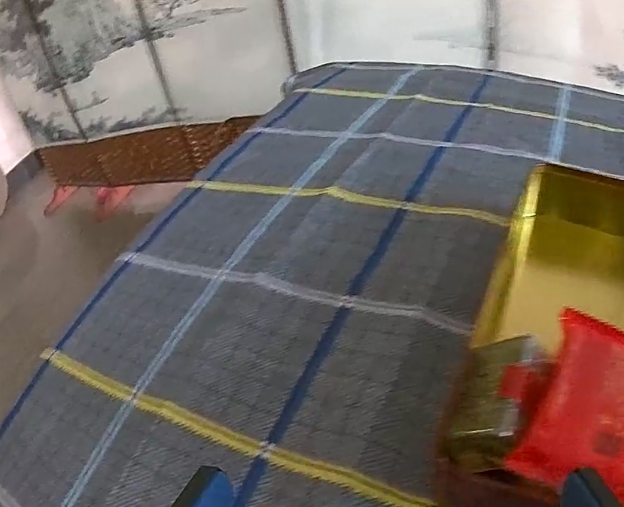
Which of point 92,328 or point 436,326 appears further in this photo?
point 92,328

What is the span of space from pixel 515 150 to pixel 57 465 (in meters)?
0.453

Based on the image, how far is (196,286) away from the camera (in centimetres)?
33.9

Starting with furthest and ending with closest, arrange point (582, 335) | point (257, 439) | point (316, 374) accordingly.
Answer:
point (316, 374) > point (257, 439) > point (582, 335)

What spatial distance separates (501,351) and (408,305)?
84mm

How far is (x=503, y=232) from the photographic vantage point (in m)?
0.317

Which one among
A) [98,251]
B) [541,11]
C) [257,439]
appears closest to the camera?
[257,439]

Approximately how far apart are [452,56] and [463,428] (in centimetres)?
103.8

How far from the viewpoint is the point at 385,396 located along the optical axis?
235 mm

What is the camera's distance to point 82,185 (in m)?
1.943

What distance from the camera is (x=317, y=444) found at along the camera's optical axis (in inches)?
8.74

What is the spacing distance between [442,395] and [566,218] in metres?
0.176

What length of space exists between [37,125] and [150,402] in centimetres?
201.0

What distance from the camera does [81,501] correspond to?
0.728 feet

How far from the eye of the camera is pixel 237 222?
391 mm

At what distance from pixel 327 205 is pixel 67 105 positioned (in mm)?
1683

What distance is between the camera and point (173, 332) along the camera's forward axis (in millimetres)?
308

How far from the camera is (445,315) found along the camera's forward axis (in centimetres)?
26.8

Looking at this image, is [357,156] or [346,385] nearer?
[346,385]

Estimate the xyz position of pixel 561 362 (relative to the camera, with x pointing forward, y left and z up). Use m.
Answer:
(0.187, -0.115, -0.048)

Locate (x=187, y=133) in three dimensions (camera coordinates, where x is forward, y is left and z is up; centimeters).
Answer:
(151.3, 43.1, 41.7)

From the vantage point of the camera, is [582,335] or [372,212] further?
[372,212]

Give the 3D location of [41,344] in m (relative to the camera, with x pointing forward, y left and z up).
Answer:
(1.349, 0.919, -0.250)
